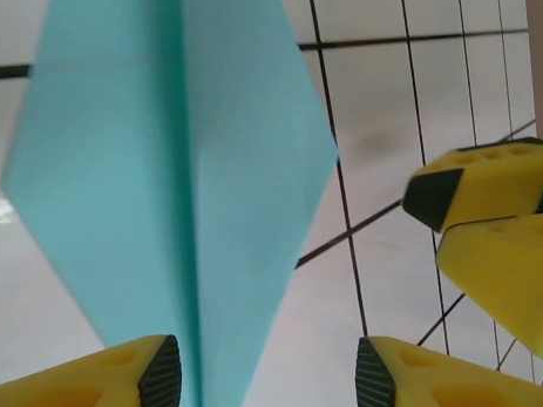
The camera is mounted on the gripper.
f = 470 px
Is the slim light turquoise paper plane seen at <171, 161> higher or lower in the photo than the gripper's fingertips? In the photo, the slim light turquoise paper plane seen at <171, 161> appears higher than the gripper's fingertips.
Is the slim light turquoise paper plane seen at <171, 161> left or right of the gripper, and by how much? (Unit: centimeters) For the slim light turquoise paper plane seen at <171, 161>: 3.5 centimeters to the left.
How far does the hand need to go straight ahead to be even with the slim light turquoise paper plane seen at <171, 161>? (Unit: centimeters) About 8.9 centimeters.
